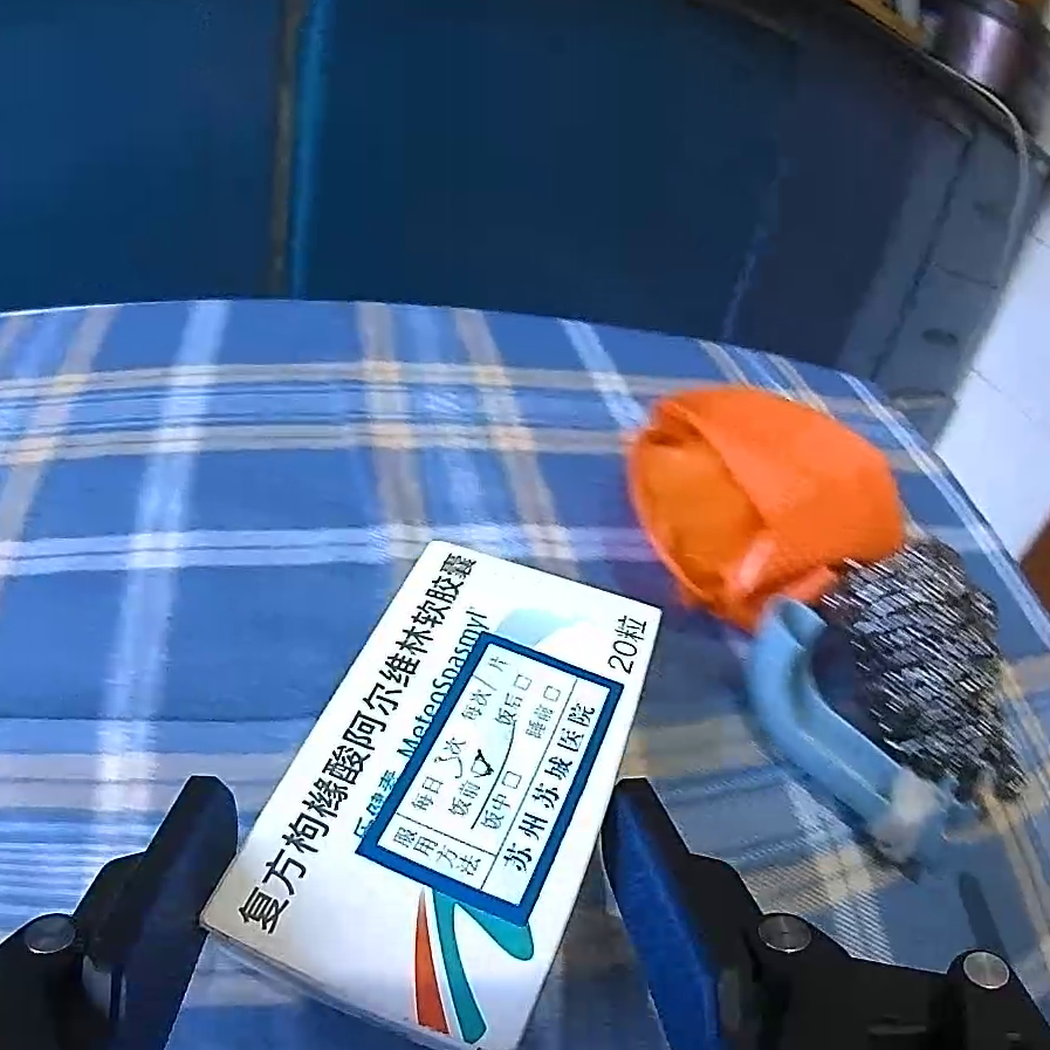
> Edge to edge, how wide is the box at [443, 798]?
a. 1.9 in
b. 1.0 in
a.
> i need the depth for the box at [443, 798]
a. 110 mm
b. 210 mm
a.
